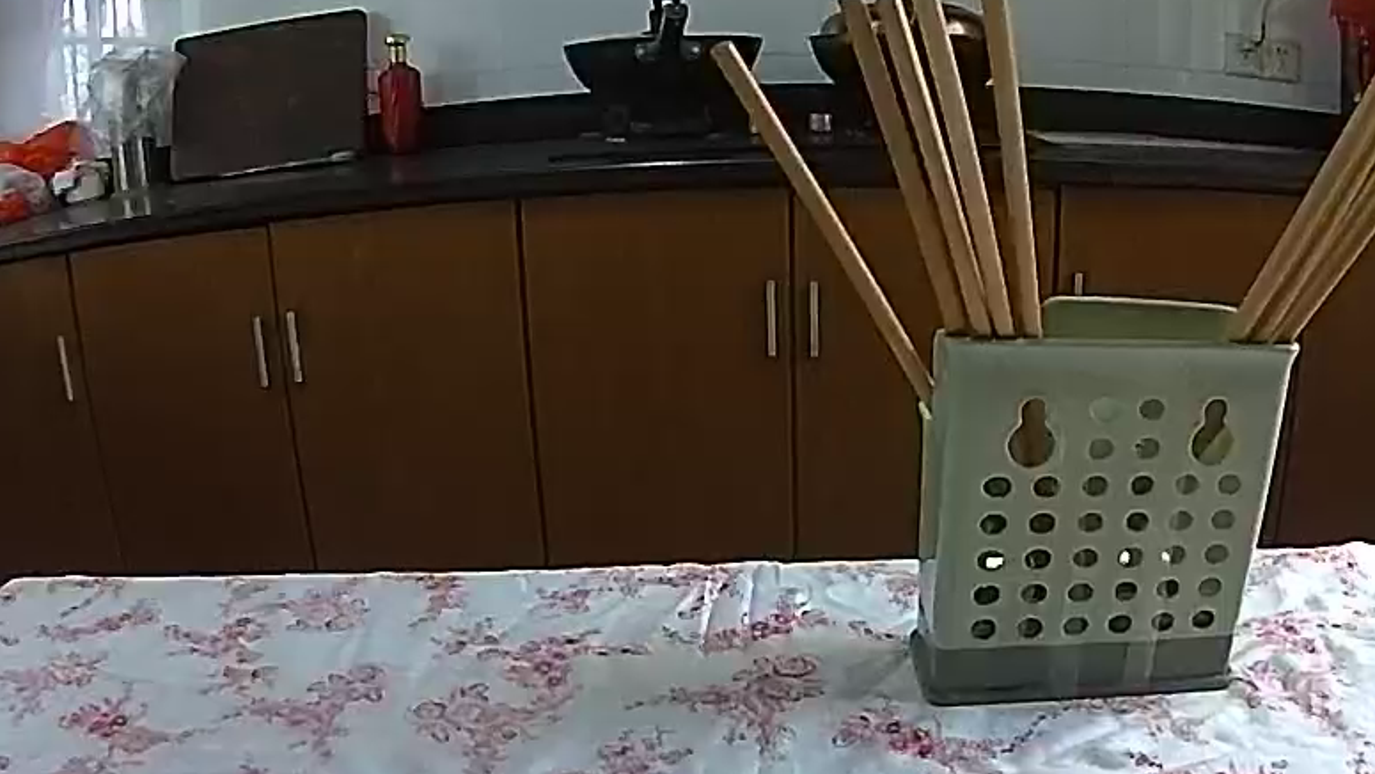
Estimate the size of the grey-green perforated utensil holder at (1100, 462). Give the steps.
Real span ≈ 15.4 cm
Edges: (1095, 695), (1113, 301)
Span in the image = √((1113 - 1095)² + (695 - 301)²) = 394 px
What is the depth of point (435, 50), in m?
1.850
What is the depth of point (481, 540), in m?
1.618
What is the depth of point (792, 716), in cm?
40.4
